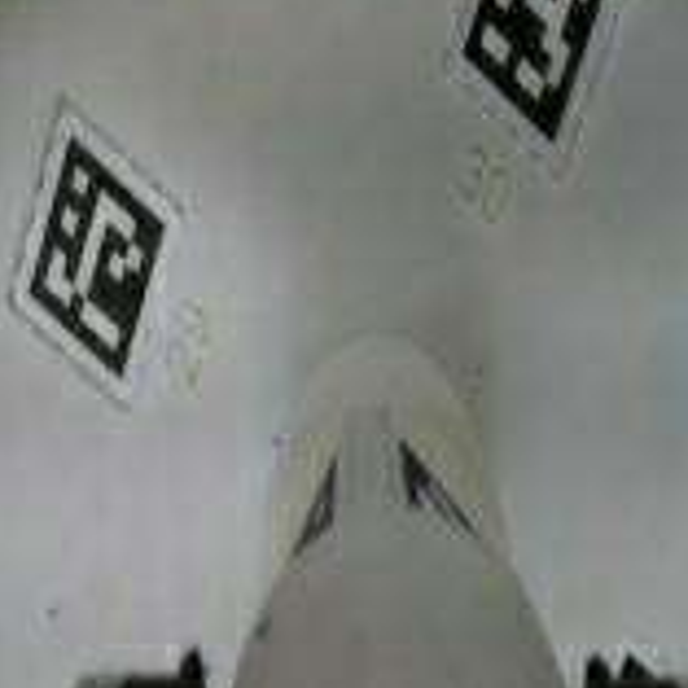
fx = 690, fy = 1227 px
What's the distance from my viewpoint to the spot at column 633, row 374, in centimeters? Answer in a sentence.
The spot at column 633, row 374 lies at roughly 14 cm from the camera.
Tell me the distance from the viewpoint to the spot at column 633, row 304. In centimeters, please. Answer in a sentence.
In camera coordinates, the spot at column 633, row 304 has a depth of 14 cm.
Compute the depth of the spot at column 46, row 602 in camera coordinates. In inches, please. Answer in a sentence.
From the viewpoint of this photo, the spot at column 46, row 602 is 6 in away.
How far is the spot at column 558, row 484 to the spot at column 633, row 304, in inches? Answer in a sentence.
From the spot at column 558, row 484 to the spot at column 633, row 304 it is 1 in.
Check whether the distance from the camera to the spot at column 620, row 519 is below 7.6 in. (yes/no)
yes
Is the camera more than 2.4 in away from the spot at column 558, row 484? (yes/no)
yes
